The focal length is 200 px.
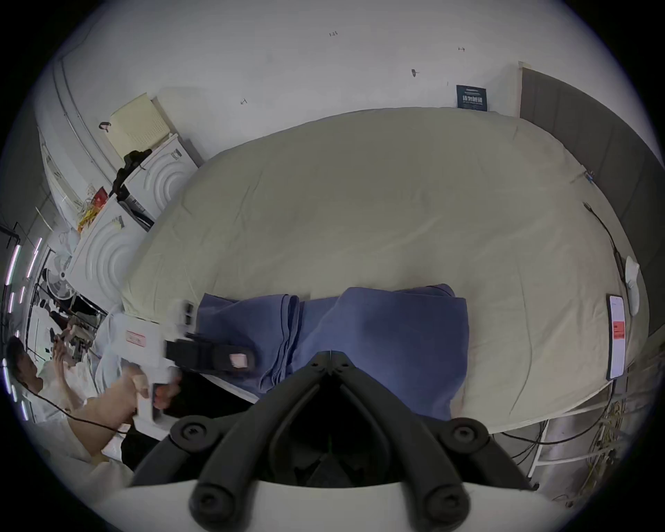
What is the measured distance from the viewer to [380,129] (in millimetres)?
574

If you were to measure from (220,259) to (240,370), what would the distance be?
0.943ft

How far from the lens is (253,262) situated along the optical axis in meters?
0.38

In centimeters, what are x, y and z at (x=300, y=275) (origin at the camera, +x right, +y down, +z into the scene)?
(-5.4, 1.5, 32.4)

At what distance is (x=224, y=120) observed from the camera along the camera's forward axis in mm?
957

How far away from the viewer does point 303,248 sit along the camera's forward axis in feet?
1.17

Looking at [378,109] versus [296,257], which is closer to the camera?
[296,257]

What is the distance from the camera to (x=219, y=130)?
1.02 meters

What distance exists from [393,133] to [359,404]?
2.304 ft

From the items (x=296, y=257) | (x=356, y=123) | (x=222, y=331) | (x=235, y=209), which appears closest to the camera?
(x=222, y=331)

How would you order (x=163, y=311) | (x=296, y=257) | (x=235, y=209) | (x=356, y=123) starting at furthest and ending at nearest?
(x=356, y=123) → (x=235, y=209) → (x=163, y=311) → (x=296, y=257)

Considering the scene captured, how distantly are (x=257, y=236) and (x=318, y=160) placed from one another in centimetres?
30.6

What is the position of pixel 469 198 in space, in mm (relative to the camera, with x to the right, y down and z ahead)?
(266, -133, 309)

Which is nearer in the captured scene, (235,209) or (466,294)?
(466,294)

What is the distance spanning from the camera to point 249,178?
0.61 meters

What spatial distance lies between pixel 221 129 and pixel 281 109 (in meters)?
0.50

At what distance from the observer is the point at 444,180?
0.35 m

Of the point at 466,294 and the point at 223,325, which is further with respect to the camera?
the point at 223,325

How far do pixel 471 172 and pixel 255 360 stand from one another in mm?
561

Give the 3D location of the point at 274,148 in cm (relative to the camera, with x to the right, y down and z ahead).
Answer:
(-25.5, -51.6, 73.8)

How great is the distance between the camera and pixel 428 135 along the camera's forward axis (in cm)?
47.6

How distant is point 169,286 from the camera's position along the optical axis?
0.43m

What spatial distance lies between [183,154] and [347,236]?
5.066 ft
